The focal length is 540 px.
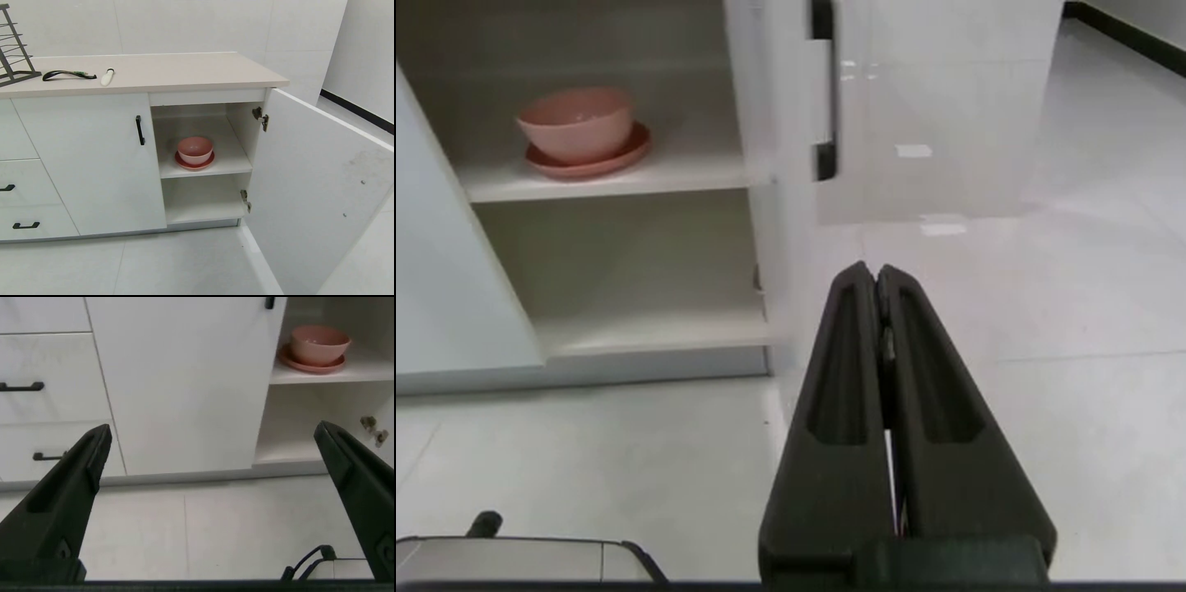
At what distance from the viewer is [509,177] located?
0.757 meters

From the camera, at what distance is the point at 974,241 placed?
4.042ft

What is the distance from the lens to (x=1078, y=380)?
35.68 inches

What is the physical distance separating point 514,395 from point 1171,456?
1.099 meters

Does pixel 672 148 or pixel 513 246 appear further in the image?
pixel 513 246

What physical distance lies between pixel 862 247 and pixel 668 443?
0.624 metres

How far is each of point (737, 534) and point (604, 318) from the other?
0.422m

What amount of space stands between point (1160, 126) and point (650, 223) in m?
1.583

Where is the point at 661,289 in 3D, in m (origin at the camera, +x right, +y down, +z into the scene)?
(-0.226, -0.010, 0.970)

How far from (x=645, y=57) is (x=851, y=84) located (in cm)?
43.1

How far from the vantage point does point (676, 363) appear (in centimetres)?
96.2

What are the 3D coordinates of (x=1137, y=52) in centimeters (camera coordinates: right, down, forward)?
(143.3, -101.4, 207.8)

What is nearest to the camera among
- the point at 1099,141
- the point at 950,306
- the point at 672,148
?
the point at 672,148

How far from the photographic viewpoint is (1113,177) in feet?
4.572

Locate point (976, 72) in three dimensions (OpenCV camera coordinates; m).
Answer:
(0.420, -0.506, 1.176)

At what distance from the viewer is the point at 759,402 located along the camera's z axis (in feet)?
3.018

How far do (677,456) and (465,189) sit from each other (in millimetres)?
481

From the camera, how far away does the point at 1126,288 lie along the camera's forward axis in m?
1.072

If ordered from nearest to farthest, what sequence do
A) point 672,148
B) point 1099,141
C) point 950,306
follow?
point 672,148, point 950,306, point 1099,141

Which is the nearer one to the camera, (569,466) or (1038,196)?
(569,466)

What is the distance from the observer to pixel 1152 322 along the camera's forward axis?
39.06 inches

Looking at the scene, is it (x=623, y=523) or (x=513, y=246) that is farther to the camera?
(x=513, y=246)

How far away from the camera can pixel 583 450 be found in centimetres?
88.7
